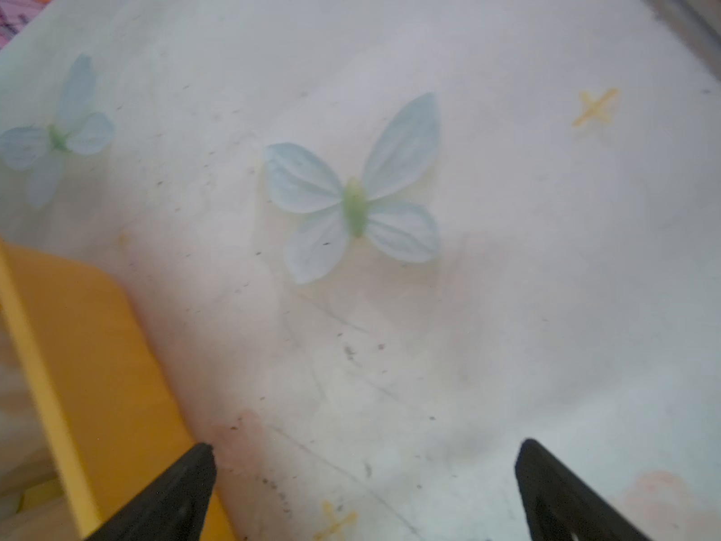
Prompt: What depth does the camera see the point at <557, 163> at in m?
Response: approx. 0.151 m

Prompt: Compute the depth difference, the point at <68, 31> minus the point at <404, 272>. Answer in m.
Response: approx. 0.098 m

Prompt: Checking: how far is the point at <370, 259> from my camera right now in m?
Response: approx. 0.166 m

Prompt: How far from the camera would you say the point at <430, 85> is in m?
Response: approx. 0.173 m

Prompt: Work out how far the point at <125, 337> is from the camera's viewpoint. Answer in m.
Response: approx. 0.171 m

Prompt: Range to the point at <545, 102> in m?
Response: approx. 0.157 m

